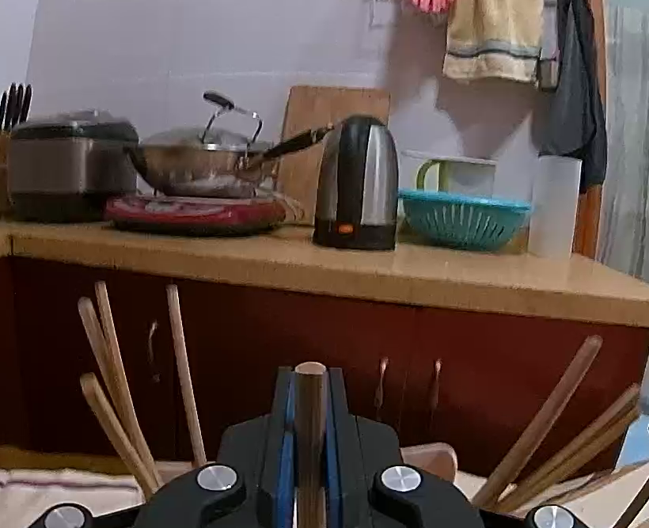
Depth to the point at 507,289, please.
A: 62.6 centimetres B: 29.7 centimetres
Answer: A
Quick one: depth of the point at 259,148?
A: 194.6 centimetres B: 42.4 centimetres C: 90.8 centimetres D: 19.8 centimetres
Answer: C
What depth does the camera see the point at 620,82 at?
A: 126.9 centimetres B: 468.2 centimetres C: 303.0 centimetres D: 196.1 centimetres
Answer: A
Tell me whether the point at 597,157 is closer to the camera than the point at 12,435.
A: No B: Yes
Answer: A
